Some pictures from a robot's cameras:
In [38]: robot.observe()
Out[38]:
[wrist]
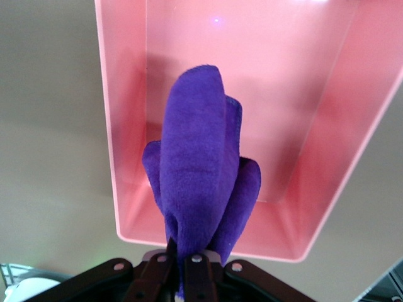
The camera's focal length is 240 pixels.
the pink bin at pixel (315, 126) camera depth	312 millimetres
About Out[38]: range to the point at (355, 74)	244 millimetres
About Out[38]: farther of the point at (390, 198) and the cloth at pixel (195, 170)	the point at (390, 198)
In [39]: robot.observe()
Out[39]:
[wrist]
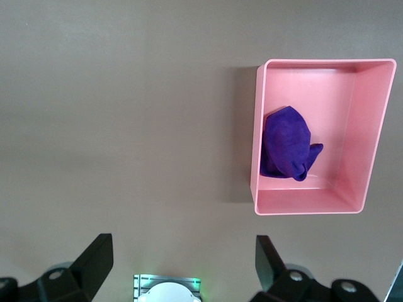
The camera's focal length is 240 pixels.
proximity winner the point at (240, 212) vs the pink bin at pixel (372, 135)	the pink bin at pixel (372, 135)
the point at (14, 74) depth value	523 millimetres
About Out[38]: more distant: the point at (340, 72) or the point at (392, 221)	the point at (392, 221)
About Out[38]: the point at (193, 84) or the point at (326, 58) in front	the point at (193, 84)
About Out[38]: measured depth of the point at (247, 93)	302 millimetres
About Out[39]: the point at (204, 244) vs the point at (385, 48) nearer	the point at (385, 48)
